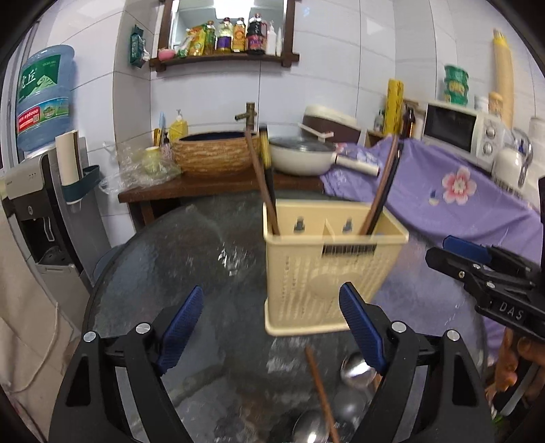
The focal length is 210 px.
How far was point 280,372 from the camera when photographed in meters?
0.206

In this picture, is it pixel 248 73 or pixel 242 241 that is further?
pixel 248 73

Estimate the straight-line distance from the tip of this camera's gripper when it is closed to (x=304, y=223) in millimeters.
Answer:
120

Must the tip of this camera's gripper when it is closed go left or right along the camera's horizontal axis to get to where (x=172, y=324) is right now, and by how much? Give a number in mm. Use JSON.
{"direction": "left", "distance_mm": 43}

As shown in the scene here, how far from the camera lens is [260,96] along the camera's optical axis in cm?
94.8

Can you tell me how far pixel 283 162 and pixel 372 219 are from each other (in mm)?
593

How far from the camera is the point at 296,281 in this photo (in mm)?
194

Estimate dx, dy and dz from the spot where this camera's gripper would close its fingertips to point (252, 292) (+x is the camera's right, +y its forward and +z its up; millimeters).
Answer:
(-30, 186, -65)

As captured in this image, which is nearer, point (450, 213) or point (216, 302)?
point (216, 302)

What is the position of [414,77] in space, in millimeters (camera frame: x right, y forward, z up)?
(857, 783, 917)

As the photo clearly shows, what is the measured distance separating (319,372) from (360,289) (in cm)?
11.3

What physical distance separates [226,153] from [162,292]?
0.531m

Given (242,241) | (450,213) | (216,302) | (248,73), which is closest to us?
(216,302)

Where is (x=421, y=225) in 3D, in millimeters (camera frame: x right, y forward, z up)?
(525, 599, 15)

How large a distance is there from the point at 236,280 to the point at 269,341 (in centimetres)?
12.4

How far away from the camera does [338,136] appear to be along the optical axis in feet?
2.934

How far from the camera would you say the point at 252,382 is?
19.3 centimetres

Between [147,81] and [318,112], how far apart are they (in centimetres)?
89.3

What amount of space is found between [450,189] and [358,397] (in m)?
0.823

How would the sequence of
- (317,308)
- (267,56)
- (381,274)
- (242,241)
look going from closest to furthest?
(381,274) → (317,308) → (242,241) → (267,56)

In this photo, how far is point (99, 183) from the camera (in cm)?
57.1

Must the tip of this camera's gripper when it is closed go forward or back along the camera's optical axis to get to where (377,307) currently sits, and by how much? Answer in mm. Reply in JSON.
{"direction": "back", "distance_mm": 44}

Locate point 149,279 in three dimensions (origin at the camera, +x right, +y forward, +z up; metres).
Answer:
(-0.218, 0.317, -0.088)

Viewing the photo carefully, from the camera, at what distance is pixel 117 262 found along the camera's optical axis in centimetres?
33.9

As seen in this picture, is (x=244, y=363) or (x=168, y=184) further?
(x=168, y=184)

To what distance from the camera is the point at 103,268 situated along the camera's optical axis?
636 mm

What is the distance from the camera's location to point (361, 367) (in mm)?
187
